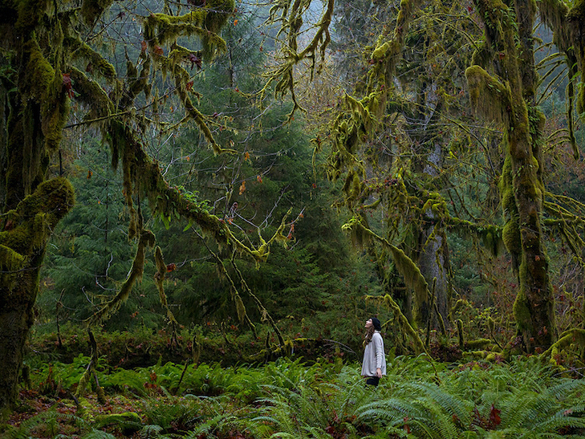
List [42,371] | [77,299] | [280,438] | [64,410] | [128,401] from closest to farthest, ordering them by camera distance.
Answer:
[280,438] → [64,410] → [128,401] → [42,371] → [77,299]

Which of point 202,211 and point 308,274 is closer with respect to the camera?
point 202,211

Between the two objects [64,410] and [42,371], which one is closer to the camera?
[64,410]

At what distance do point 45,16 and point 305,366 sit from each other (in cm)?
888

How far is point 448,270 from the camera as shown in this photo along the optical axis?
1045cm

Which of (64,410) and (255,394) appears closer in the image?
(64,410)

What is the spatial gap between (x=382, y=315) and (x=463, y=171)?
4623 mm

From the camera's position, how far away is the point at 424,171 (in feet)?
41.2

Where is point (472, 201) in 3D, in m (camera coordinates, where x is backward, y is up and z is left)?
(-17.77, 0.71, -7.19)

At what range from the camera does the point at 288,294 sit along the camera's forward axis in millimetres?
13226

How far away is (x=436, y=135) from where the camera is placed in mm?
10839

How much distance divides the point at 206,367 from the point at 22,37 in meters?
6.14

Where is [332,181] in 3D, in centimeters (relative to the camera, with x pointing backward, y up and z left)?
(-898, 76, -81)

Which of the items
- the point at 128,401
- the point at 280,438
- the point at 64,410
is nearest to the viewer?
the point at 280,438

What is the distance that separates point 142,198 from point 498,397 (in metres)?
5.43

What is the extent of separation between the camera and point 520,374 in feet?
18.8

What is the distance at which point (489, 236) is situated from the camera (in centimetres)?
1014

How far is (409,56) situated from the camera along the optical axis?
42.1 feet

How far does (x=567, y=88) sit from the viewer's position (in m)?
8.05

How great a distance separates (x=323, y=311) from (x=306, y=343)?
1.73 metres

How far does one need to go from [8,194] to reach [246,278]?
900 centimetres

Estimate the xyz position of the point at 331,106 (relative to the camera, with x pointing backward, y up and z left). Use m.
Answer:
(-12.14, 3.09, -1.05)

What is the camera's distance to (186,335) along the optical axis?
11068mm
